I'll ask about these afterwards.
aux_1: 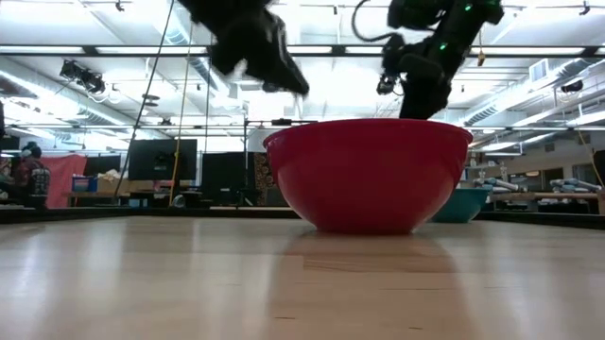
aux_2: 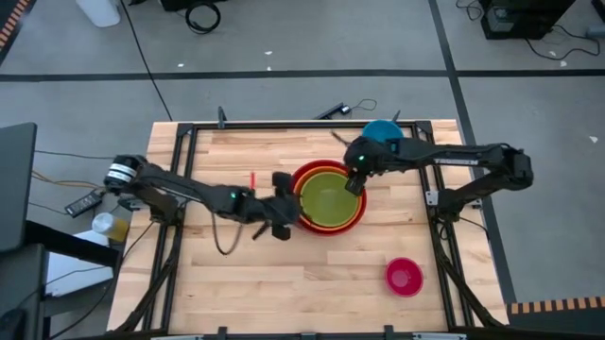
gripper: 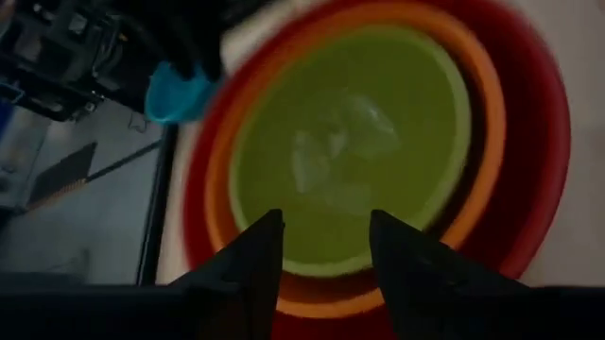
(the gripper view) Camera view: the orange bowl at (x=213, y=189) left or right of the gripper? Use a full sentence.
The orange bowl at (x=213, y=189) lies to the gripper's left.
